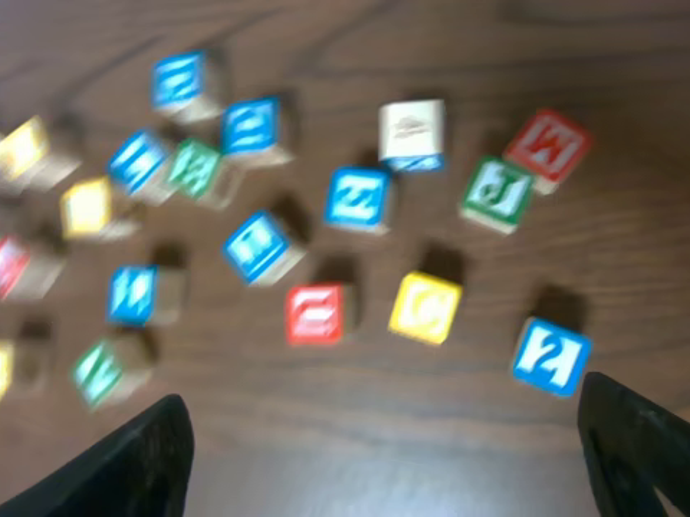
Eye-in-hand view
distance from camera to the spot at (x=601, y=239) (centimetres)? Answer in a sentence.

It's about 25 centimeters away.

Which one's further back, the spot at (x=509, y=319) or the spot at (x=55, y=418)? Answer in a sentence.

The spot at (x=55, y=418) is more distant.

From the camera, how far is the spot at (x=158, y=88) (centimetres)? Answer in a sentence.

It's about 30 centimeters away.

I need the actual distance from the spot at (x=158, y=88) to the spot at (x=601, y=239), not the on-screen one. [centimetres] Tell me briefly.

Just about 28 centimeters.

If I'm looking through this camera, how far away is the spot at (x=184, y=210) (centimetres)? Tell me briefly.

Maybe 32 centimeters.

